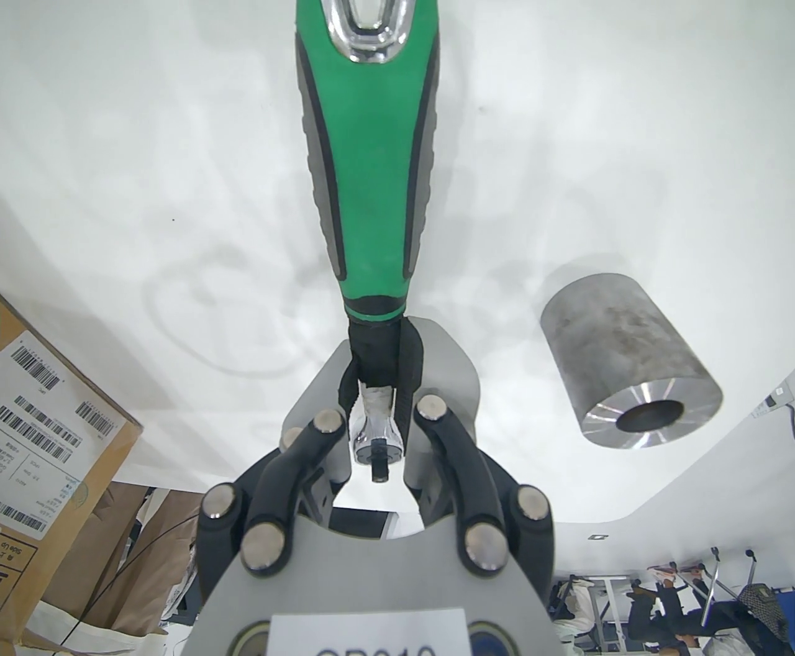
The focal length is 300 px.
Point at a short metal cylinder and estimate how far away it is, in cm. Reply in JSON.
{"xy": [636, 383], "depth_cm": 7.9}
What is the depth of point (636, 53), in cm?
6.6
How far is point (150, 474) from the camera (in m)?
0.330
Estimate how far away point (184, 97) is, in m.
0.086
